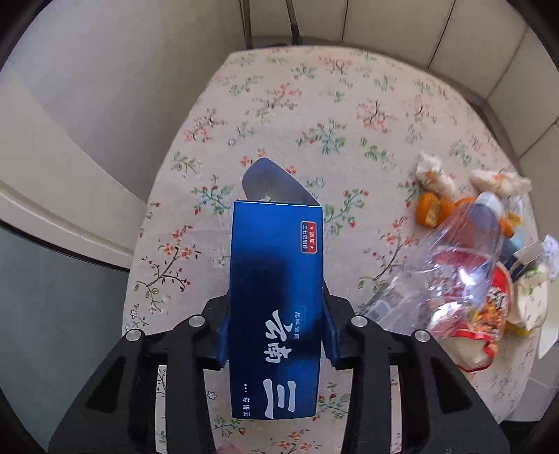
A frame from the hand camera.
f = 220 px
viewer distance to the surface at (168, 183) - 20 cm
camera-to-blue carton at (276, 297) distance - 8 cm
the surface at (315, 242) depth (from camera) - 9 cm
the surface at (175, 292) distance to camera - 17 cm
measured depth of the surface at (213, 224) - 19 cm
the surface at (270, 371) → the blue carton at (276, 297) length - 3 cm
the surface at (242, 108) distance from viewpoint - 23 cm
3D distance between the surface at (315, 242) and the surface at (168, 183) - 18 cm
